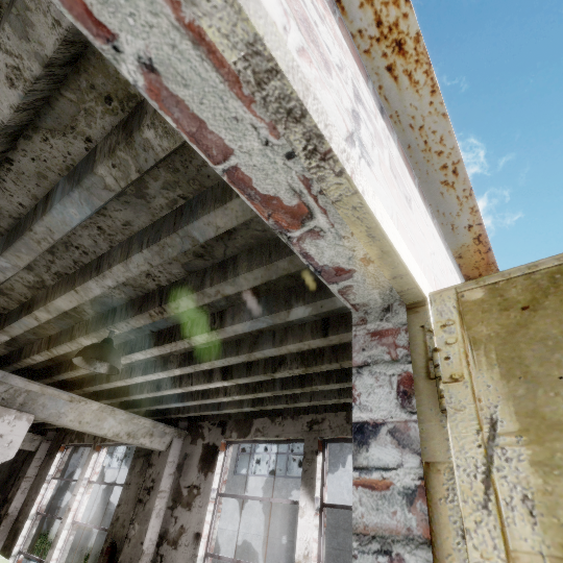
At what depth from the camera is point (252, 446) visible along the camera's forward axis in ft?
100

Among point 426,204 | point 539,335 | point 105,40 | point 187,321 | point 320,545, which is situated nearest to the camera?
point 105,40

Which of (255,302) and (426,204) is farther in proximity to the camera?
(255,302)

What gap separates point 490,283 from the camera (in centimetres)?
108

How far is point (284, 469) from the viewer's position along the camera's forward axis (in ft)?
109

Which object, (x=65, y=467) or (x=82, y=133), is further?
(x=65, y=467)

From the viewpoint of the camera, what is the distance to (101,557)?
598 centimetres

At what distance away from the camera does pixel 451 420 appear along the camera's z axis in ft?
3.09

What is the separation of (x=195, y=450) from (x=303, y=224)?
6.16 meters

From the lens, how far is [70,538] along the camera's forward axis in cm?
715

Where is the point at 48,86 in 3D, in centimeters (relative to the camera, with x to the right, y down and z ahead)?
(-104, -88, 153)

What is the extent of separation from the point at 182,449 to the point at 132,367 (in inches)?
100

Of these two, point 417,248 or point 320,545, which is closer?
point 417,248

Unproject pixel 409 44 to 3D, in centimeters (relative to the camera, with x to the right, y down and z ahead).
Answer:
(56, -104, 149)

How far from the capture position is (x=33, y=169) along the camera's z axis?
79.4 inches

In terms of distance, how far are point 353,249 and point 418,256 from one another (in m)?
0.42

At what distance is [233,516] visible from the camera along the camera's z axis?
15953 millimetres

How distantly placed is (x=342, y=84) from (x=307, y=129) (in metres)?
0.47

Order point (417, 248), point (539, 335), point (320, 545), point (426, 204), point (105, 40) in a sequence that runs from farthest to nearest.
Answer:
point (320, 545) → point (426, 204) → point (417, 248) → point (539, 335) → point (105, 40)

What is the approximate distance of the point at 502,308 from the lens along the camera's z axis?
1011mm

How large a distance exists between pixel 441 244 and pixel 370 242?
4.26ft

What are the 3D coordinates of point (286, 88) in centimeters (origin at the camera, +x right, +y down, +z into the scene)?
(1, -40, 71)

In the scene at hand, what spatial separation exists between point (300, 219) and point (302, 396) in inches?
158
